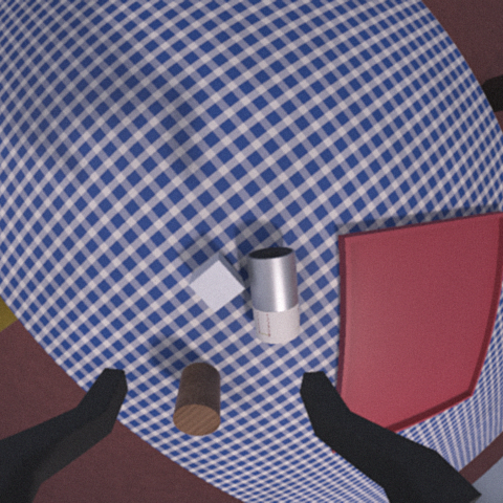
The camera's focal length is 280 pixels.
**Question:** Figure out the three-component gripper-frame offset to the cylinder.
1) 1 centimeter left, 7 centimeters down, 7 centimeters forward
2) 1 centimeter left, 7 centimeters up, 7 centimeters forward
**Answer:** 1) 1 centimeter left, 7 centimeters down, 7 centimeters forward

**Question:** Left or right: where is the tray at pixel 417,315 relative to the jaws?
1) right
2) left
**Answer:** 1) right

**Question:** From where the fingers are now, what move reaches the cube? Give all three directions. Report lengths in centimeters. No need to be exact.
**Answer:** 0 centimeters right, 1 centimeter up, 10 centimeters forward

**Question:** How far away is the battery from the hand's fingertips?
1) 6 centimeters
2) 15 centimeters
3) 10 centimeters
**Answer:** 3) 10 centimeters

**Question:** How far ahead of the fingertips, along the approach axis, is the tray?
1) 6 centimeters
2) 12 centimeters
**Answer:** 2) 12 centimeters

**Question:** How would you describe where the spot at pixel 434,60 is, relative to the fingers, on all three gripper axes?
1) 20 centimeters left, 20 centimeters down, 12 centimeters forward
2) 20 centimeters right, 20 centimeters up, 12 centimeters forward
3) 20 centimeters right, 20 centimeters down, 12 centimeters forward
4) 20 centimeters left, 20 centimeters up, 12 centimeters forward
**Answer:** 2) 20 centimeters right, 20 centimeters up, 12 centimeters forward

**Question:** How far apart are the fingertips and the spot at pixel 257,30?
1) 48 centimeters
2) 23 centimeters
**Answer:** 2) 23 centimeters

